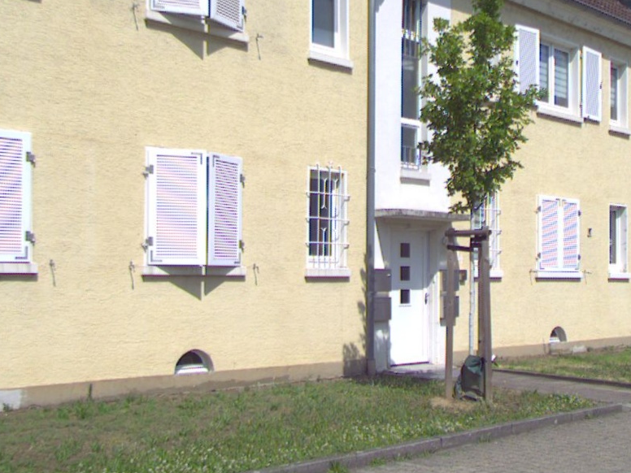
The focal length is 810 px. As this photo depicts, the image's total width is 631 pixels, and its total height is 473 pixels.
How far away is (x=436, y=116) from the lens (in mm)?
8816

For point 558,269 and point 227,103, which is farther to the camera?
point 558,269

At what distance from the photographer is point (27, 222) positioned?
28.2ft

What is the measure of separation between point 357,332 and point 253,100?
139 inches

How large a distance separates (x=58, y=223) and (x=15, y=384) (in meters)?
1.71

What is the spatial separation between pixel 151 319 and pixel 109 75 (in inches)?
113

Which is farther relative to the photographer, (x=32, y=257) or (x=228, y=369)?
(x=228, y=369)

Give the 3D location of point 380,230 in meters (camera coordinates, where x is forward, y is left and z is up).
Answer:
(12.03, -0.97, 0.08)

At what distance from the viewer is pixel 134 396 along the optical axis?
8941 mm

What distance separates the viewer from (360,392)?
31.1 ft

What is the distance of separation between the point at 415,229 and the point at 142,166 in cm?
484

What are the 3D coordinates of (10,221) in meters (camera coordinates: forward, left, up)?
(8.52, 3.19, 0.15)

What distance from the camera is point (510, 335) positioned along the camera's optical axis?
13.9 m

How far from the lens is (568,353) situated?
1419 cm

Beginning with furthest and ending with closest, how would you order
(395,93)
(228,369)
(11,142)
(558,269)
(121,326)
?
1. (558,269)
2. (395,93)
3. (228,369)
4. (121,326)
5. (11,142)

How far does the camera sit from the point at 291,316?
10876 millimetres

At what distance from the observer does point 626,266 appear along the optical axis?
651 inches

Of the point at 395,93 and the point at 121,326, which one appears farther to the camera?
the point at 395,93

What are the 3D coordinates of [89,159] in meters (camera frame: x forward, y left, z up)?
(9.12, 2.54, 0.83)

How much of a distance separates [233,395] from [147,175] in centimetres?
267

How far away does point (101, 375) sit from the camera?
29.9ft

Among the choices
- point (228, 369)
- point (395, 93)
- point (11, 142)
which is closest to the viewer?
point (11, 142)

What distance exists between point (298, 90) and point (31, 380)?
16.5 feet
